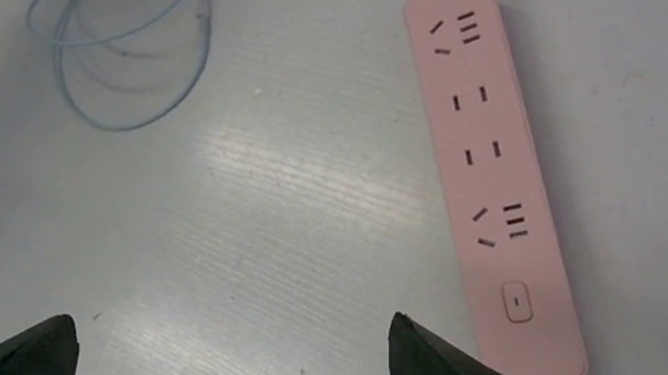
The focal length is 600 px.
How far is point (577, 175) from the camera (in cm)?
28.9
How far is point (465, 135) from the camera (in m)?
0.29
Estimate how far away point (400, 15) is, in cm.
33.4
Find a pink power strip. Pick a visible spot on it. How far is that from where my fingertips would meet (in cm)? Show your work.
Where the fingertips would meet: at (229, 330), depth ≈ 14.9 cm
Pink power strip: at (513, 271), depth ≈ 27.0 cm
Forward = object depth − fingertip depth = 27.0 − 14.9 = 12.1 cm
Right of the fingertips ≈ 12.5 cm
Down from the fingertips ≈ -1.2 cm
Distance = √(forward² + right² + down²) = √(12.1² + 12.5² + (-1.2)²) = 17.4 cm
